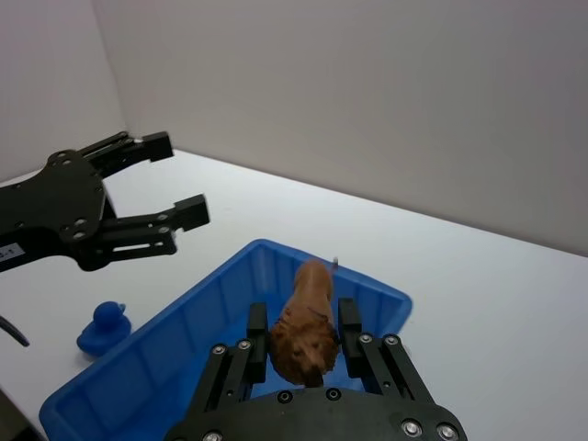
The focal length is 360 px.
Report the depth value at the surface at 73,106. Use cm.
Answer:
I'd say 80.4 centimeters.
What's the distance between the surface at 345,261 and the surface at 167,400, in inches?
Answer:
Somewhere around 10.3 inches.
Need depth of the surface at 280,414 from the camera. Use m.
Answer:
Depth: 0.099 meters.
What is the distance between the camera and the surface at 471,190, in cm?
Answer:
Close to 51.4 centimeters.
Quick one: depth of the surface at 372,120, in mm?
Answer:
547 millimeters or so.
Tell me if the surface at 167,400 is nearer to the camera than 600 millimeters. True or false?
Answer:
true
